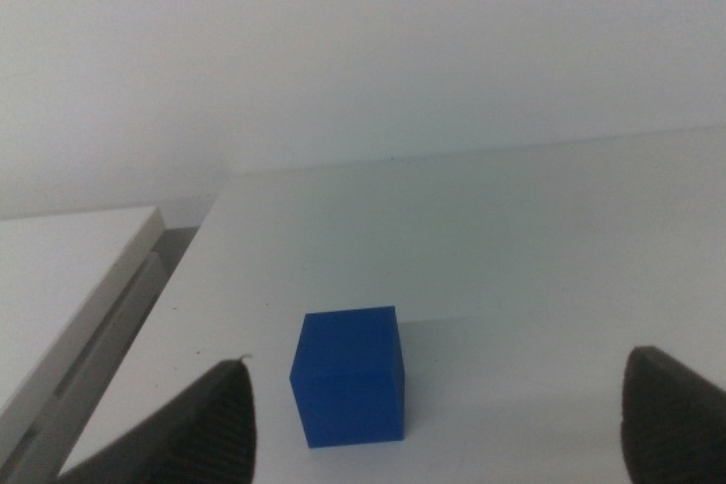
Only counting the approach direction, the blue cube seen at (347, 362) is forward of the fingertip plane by 152 mm.
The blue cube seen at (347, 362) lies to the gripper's left.
